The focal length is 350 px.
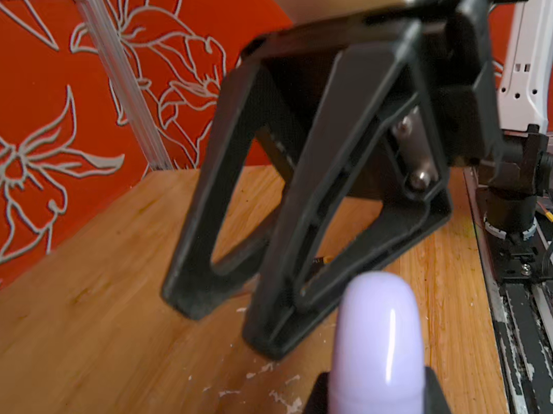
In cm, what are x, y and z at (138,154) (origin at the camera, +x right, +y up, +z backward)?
(-30.9, 12.0, -94.7)

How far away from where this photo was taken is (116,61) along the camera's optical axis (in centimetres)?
87.0

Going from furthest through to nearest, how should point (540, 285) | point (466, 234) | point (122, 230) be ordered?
point (122, 230) > point (466, 234) > point (540, 285)

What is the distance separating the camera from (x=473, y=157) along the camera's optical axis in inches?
4.34

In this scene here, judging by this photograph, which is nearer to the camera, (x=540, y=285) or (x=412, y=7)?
(x=412, y=7)

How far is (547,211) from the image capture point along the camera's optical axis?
0.413 m

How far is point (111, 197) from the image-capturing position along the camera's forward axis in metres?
0.883

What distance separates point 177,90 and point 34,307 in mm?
485

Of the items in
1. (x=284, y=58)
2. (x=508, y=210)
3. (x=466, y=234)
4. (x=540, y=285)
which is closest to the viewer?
(x=284, y=58)

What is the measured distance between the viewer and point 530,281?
354 millimetres

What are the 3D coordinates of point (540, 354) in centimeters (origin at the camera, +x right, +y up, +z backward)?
(25.8, -13.9, -29.5)

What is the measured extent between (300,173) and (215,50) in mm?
776

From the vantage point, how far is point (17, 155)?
726 mm

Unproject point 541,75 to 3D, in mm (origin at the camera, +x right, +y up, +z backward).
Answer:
(288, 136, -315)

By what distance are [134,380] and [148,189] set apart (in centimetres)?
47.7

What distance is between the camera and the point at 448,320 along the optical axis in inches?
14.01

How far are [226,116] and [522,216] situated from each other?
42.2 centimetres

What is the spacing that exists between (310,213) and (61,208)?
80.2 centimetres

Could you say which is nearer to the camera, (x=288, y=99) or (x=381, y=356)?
(x=381, y=356)

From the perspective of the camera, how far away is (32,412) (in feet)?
1.477

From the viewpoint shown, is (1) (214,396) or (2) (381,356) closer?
(2) (381,356)

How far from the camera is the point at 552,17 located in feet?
0.987

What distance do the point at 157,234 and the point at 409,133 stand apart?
0.632 m
